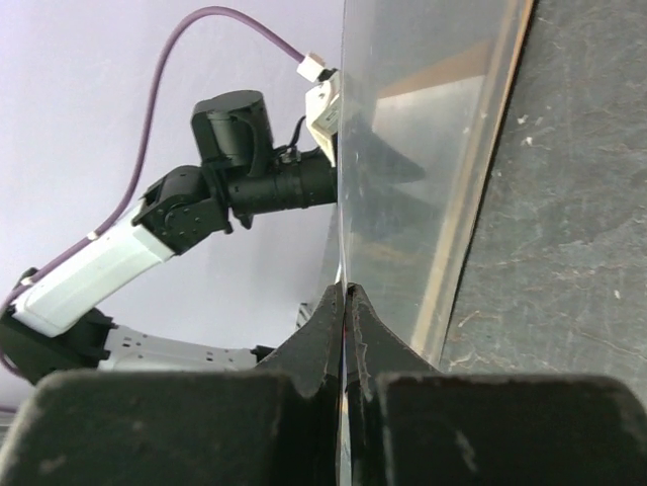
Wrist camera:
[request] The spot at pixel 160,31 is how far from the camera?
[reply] 811 mm
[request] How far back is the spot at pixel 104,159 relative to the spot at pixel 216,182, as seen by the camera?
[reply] 395 mm
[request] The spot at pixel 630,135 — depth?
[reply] 280 mm
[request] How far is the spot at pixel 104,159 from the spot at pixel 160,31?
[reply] 254 mm
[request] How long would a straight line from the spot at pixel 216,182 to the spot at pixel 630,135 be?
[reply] 345 mm
